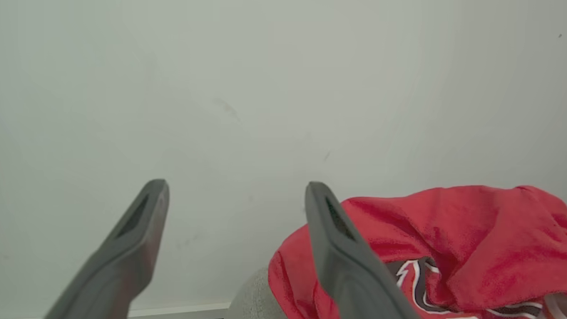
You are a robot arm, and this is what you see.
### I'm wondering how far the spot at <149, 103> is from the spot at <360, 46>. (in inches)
12.1 inches.

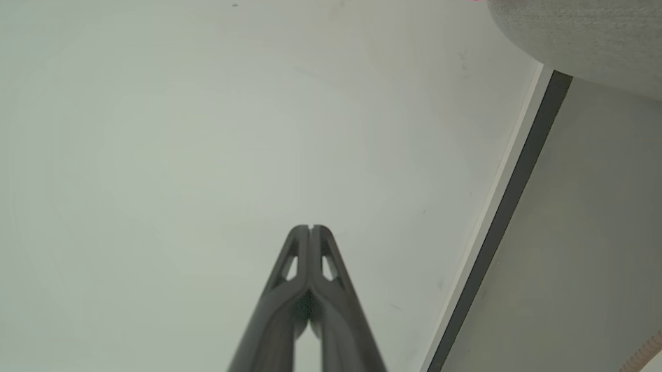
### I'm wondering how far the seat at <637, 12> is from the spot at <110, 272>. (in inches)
34.6 inches.

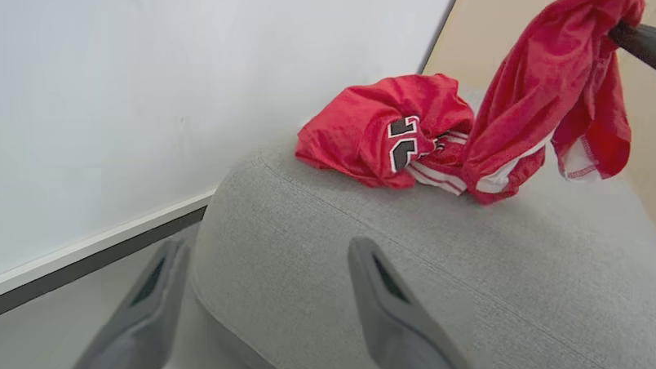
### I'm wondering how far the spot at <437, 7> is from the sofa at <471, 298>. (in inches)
54.6 inches.

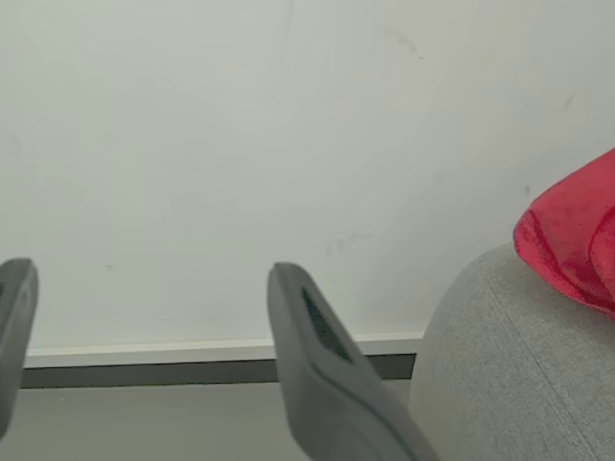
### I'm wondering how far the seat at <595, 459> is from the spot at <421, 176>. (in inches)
16.2 inches.

